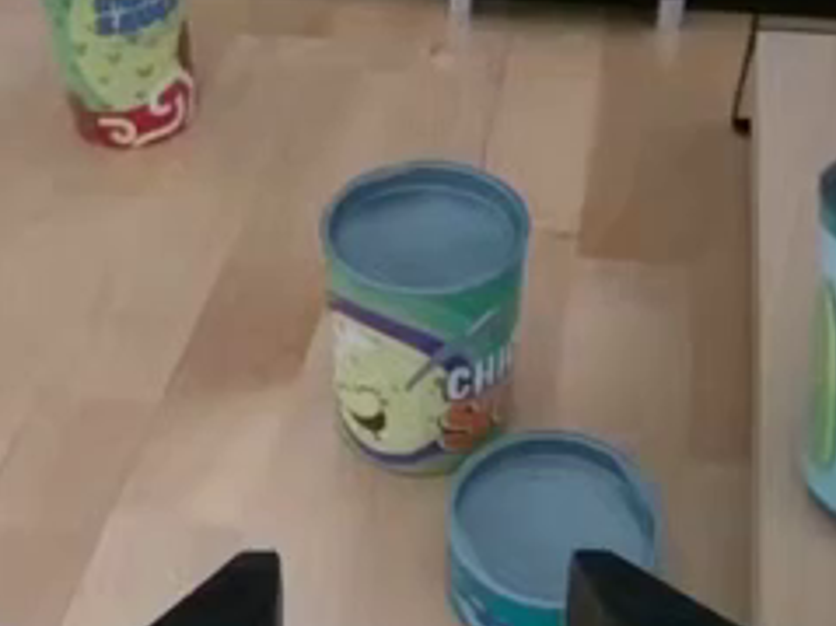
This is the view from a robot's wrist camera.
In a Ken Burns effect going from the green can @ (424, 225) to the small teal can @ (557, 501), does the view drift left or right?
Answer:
right
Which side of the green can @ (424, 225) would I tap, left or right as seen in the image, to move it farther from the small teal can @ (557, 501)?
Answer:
right
